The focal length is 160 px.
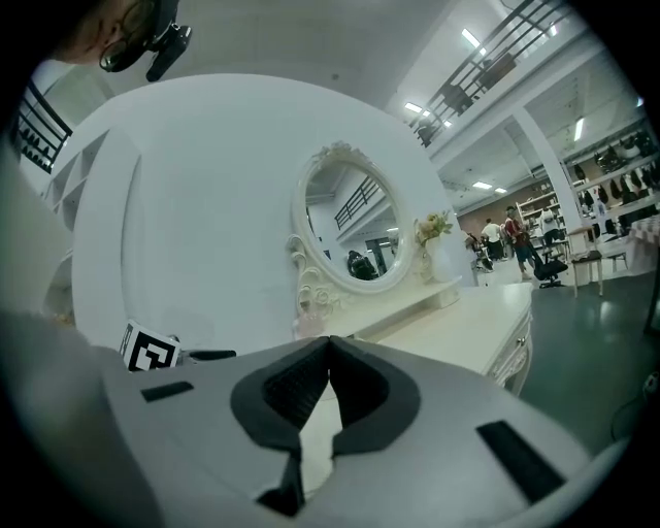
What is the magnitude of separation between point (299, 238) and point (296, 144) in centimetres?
51.2

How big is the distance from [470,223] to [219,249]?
5.562 metres

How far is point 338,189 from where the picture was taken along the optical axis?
67.9cm

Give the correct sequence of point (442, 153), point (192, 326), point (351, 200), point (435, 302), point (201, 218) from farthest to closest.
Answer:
point (442, 153), point (351, 200), point (435, 302), point (201, 218), point (192, 326)

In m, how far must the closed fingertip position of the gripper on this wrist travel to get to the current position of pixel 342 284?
0.442

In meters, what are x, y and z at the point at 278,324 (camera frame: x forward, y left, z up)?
(0.509, 0.180, -0.221)

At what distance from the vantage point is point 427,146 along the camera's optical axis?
7.765 ft

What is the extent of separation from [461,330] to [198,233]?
922 mm

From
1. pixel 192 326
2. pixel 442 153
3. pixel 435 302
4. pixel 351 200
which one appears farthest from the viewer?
pixel 442 153

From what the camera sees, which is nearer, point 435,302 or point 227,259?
point 227,259

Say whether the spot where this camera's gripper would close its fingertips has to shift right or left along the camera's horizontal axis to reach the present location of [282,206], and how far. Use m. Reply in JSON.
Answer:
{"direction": "left", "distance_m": 0.185}

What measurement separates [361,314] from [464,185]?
4.642 metres

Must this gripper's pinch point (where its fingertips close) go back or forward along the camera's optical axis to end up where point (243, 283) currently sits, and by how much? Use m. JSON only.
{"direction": "forward", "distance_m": 0.394}

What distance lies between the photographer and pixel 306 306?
1.491 feet

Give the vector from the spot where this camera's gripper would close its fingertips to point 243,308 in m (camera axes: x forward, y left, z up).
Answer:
(0.378, 0.291, -0.111)

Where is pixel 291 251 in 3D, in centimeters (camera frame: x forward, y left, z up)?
(56.6, 14.5, 3.8)

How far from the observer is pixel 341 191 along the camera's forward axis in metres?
0.683

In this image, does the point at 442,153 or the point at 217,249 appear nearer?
the point at 217,249

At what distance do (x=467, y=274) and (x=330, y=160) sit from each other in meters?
1.046

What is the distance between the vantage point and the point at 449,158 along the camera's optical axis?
2.092 meters

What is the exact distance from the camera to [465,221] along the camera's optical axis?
3.714 metres

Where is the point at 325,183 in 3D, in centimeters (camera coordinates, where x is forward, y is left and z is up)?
(64.8, 2.3, 34.8)

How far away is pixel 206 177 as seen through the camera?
506mm

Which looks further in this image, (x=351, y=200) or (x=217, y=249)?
(x=351, y=200)

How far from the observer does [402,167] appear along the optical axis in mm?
818

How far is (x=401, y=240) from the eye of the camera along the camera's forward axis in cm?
69.2

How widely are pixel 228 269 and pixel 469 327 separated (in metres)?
0.788
